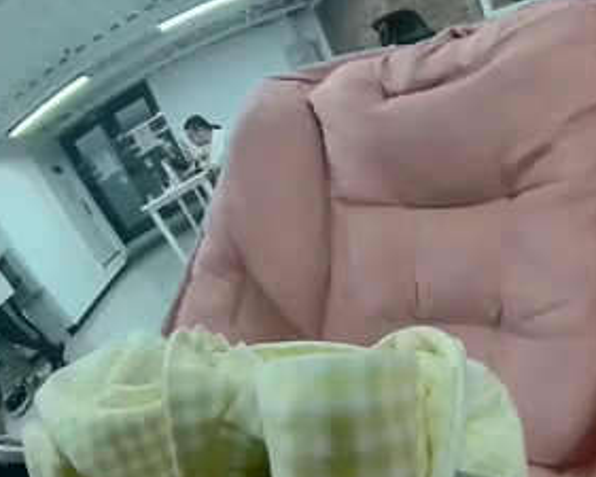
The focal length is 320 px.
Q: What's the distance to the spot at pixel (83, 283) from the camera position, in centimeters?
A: ~421cm.
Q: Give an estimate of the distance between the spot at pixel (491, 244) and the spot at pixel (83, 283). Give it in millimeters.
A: ~5052mm.
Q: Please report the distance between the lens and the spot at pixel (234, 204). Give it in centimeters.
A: ~44cm.
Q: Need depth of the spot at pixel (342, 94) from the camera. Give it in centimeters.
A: ~39cm.
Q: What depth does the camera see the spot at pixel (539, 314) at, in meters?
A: ~0.23m.
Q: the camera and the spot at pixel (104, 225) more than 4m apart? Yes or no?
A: Yes.
